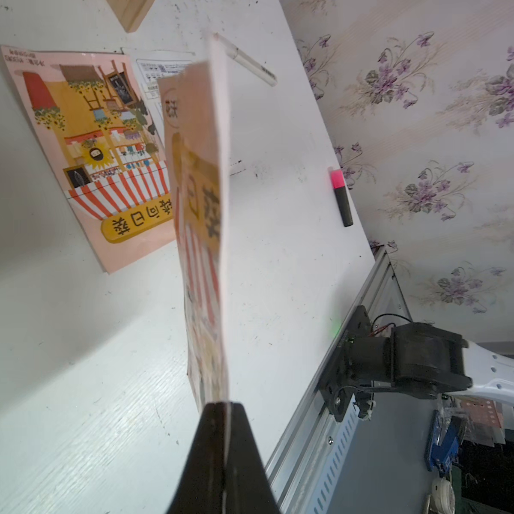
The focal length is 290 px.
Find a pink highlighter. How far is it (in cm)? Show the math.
Position in the image: (337, 177)
Endpoints: (335, 170), (349, 225)
Apparent size = √((349 − 335)² + (225 − 170)²) = 57 px
Real size ≈ 10.6 cm
Depth = focal length × real size ÷ apparent size = 290 × 10.6 ÷ 57 = 53.9 cm
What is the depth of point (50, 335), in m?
0.207
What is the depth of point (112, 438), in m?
0.224
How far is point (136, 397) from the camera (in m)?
0.241
